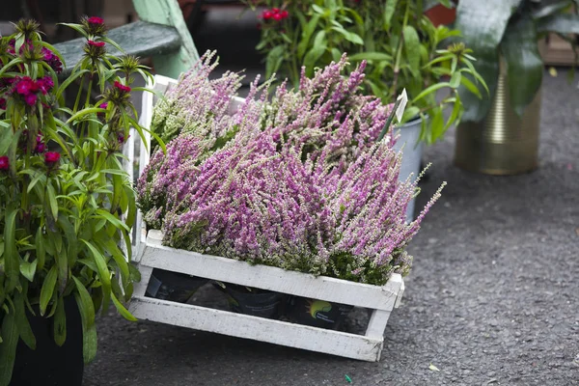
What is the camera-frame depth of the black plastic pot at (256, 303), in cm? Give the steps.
Edge pixels: (223, 290), (281, 301)
Real span across the line of sight ≈ 16.5 cm
Span in the image = √((281 - 223)² + (301 - 290)²) = 59 px
Focal length ≈ 740 px
Distance = focal length · real span / span in the image = 740 · 16.5 / 59 = 206.9 cm
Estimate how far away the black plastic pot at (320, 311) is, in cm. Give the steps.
Edge pixels: (289, 308), (346, 318)
Real span across the line of sight ≈ 16.1 cm
Span in the image = √((346 - 289)² + (318 - 308)²) = 58 px
Distance = focal length · real span / span in the image = 740 · 16.1 / 58 = 205.4 cm
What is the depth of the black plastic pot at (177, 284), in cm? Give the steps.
Edge pixels: (152, 271), (208, 282)
Real span across the line of sight ≈ 15.7 cm
Span in the image = √((208 - 152)² + (282 - 271)²) = 57 px
Distance = focal length · real span / span in the image = 740 · 15.7 / 57 = 203.8 cm
